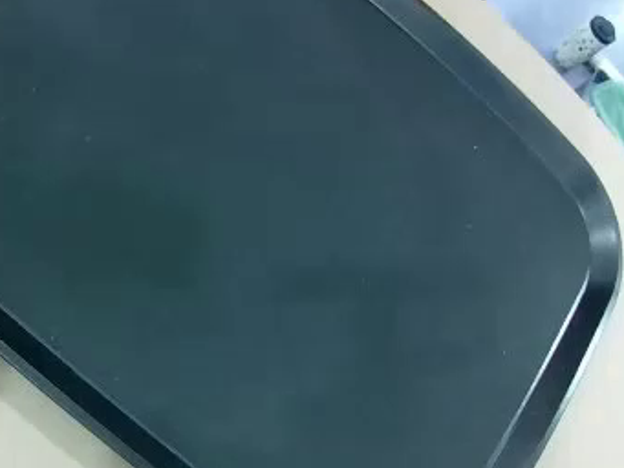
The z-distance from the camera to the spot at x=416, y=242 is 307 mm.
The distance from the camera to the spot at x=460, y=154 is 331 mm.
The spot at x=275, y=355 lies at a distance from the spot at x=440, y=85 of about 169 mm.
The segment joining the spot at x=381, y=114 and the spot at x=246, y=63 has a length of 70 mm.
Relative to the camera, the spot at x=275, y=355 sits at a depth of 268 mm.
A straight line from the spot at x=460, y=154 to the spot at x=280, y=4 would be 116 mm long.
